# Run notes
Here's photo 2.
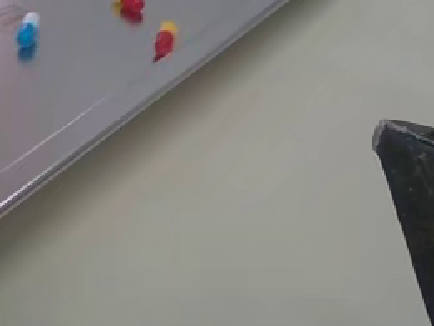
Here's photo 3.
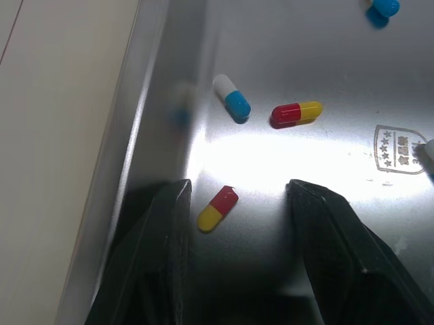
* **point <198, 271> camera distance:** 0.10 metres
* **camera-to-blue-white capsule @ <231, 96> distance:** 0.11 metres
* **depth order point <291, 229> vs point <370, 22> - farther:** point <370, 22>
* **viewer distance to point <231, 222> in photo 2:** 0.21 metres
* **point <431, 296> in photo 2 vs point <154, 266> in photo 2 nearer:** point <431, 296> in photo 2
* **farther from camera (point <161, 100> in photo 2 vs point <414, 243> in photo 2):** point <161, 100> in photo 2
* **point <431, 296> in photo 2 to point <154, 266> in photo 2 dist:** 0.11 metres
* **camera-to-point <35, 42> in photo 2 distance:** 0.27 metres
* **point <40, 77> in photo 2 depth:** 0.24 metres
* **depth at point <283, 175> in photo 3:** 0.10 metres
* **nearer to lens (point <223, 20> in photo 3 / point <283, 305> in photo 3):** point <283, 305> in photo 3
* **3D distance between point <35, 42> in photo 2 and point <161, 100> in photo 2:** 0.06 metres
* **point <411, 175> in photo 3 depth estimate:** 0.10 metres
